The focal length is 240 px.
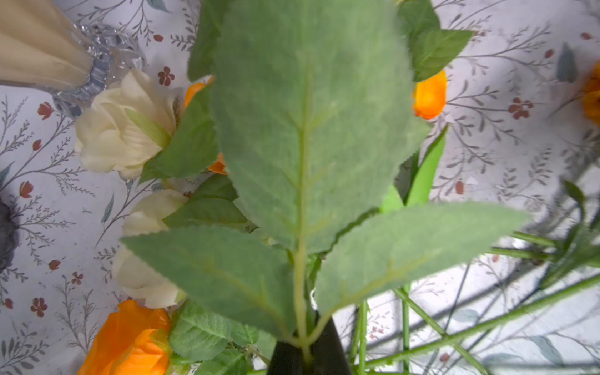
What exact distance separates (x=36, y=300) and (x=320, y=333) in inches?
11.84

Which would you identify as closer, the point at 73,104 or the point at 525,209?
the point at 525,209

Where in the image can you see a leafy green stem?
(300,268)

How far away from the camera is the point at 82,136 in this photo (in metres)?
0.170

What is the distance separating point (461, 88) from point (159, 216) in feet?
0.860

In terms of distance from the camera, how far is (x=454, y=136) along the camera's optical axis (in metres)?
0.198

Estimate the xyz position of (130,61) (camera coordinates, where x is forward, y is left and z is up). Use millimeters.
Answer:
(223, 156, 109)

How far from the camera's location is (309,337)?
75 mm

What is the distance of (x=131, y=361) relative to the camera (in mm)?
171

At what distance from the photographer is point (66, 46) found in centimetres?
17.2

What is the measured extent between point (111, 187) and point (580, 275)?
40.0cm

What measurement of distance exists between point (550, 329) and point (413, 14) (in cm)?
25.6

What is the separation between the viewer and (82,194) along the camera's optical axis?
230 mm

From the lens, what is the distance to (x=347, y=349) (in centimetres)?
19.8

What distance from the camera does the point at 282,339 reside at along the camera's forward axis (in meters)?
0.071

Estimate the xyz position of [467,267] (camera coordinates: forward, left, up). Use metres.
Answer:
(0.192, -0.136, -0.061)

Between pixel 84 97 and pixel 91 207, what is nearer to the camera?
pixel 84 97
